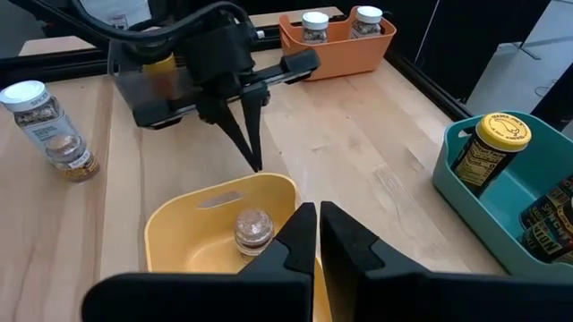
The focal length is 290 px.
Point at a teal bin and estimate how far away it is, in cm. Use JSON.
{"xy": [542, 165], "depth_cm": 36.8}
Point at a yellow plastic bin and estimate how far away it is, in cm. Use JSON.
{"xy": [190, 237], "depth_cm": 30.9}
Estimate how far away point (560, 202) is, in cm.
30.6
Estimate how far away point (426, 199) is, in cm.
37.7
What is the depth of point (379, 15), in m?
0.503
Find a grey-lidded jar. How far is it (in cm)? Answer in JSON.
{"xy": [315, 19], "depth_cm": 48.9}
